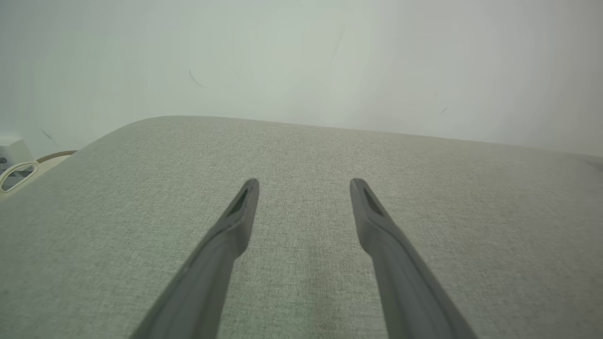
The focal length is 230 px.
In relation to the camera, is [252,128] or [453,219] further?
[252,128]

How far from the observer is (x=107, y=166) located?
0.242 meters

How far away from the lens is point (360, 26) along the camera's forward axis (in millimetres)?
430

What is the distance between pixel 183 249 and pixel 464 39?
1.884 ft

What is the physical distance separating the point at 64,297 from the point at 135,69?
499 millimetres

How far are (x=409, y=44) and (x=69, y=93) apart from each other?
2.481 ft

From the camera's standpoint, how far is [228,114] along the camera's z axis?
0.528 m

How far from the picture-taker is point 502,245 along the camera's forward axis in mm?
174

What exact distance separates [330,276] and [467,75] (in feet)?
1.727

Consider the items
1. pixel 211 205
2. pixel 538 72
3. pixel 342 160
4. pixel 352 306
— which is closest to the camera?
pixel 352 306

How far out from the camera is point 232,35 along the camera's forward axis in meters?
0.446

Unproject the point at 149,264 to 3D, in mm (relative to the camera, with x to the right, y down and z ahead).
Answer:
(-98, 67, 149)

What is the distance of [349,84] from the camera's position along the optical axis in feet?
1.588

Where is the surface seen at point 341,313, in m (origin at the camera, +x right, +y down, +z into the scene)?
(0.025, 0.087, 0.130)

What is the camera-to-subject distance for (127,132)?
32.3 cm

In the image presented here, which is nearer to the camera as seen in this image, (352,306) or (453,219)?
(352,306)

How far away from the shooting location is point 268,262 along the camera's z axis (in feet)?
0.504

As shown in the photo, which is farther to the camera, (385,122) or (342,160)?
(385,122)

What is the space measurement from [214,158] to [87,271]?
14.2 cm

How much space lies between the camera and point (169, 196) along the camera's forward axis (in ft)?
0.664

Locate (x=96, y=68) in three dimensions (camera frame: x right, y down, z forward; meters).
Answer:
(-0.440, -0.208, 0.484)

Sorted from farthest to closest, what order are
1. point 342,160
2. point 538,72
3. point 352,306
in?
1. point 538,72
2. point 342,160
3. point 352,306

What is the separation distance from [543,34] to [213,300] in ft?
2.245
